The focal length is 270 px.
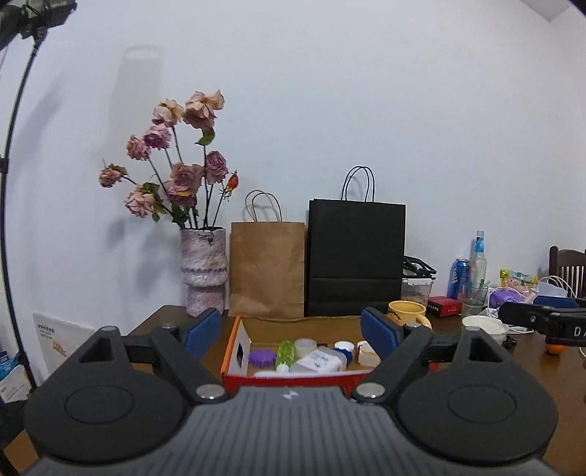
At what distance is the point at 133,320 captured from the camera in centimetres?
79.3

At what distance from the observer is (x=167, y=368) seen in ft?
0.23

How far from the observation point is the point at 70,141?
2.348 ft

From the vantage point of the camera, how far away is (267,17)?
69.8 cm

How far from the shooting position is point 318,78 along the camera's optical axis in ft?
2.40

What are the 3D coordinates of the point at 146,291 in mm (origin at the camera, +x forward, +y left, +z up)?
(785, 469, -151)

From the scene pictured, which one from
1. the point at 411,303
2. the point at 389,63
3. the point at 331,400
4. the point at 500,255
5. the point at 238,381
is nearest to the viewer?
the point at 331,400

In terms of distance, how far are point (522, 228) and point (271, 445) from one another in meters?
1.20

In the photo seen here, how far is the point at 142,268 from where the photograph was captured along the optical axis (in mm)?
777

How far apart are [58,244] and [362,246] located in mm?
1065

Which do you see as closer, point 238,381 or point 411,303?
point 238,381

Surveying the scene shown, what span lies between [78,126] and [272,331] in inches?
38.83

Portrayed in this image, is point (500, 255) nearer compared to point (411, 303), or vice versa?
point (411, 303)

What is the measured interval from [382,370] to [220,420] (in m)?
0.05

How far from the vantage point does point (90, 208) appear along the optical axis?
2.455 feet

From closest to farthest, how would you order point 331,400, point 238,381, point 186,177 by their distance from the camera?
1. point 331,400
2. point 238,381
3. point 186,177

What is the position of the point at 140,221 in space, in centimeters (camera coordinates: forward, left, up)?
(76.1, 47.7, 7.2)

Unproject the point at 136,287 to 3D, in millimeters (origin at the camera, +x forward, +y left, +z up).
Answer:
(782, 509, -141)

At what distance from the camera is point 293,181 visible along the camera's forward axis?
0.76 m

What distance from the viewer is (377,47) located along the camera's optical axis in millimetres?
721

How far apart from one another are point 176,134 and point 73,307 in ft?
2.49

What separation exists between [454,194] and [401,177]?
0.21m

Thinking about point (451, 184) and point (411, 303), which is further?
point (451, 184)
